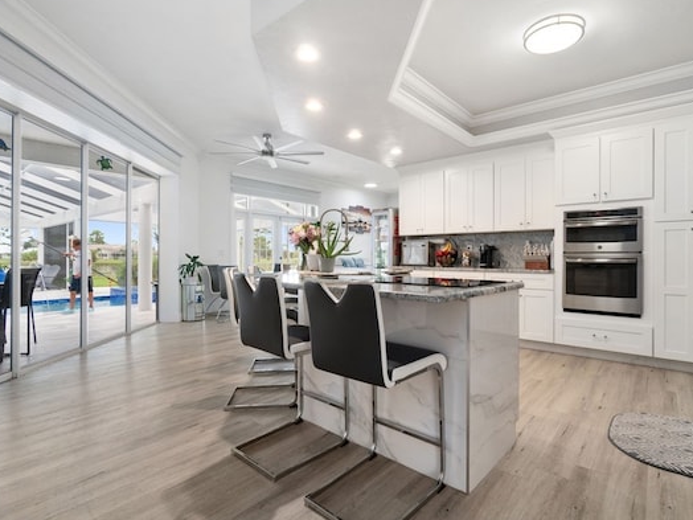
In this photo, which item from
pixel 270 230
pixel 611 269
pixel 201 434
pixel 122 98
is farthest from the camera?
pixel 270 230

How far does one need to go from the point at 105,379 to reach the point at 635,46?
5.30 meters

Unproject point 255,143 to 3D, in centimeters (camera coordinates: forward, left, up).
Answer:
(598, 143, 186)

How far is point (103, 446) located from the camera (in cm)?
212

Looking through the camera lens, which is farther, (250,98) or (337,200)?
(337,200)

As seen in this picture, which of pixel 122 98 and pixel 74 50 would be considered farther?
pixel 122 98

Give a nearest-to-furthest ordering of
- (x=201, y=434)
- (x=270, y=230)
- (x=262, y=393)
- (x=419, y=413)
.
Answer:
(x=419, y=413), (x=201, y=434), (x=262, y=393), (x=270, y=230)

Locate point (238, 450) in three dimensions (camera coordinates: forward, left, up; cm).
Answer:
(203, 58, -104)

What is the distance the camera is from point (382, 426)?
1955 millimetres

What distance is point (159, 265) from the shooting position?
20.0ft

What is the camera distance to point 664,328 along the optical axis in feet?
10.8

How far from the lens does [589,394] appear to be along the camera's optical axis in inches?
108

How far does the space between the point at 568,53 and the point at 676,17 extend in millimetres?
717

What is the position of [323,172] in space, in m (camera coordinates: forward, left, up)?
(7.77, 0.46, 1.83)

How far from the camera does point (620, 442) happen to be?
201 cm

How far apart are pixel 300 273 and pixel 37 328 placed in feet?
10.4

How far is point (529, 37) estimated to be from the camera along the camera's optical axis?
2.79m

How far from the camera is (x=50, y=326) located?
4183 millimetres

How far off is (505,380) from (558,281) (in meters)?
2.51

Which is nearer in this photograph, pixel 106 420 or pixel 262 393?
pixel 106 420

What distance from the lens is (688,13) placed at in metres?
2.55

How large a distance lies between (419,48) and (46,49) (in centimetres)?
307

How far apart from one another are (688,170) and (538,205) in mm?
1338
